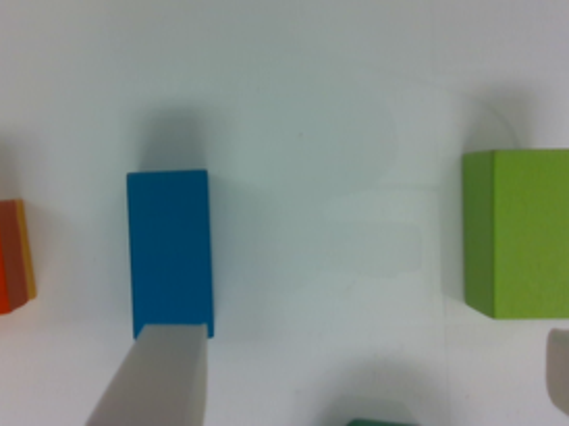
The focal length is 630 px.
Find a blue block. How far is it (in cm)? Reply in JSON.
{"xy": [171, 250], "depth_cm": 22.6}
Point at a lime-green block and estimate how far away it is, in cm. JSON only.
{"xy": [516, 233], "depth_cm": 22.8}
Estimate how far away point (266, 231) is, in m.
0.253
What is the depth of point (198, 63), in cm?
25.3
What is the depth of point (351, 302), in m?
0.253
